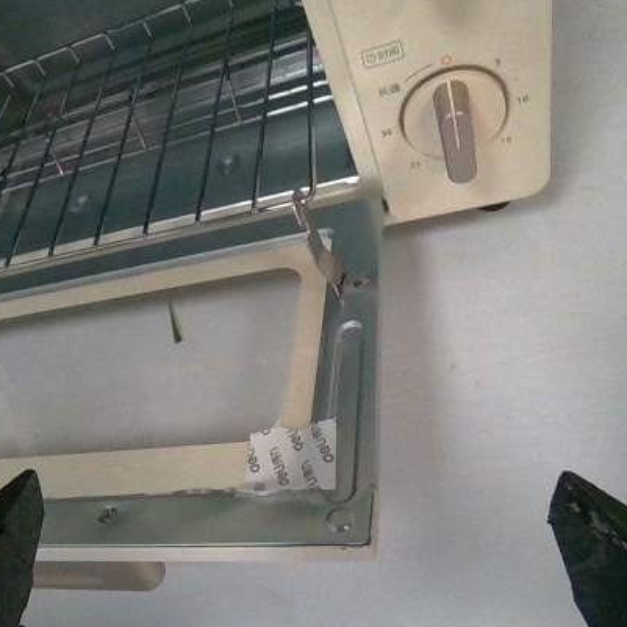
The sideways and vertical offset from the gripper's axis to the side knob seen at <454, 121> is 6.6 cm right and 3.1 cm up.
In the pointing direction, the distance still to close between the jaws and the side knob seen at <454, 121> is 14.4 cm.
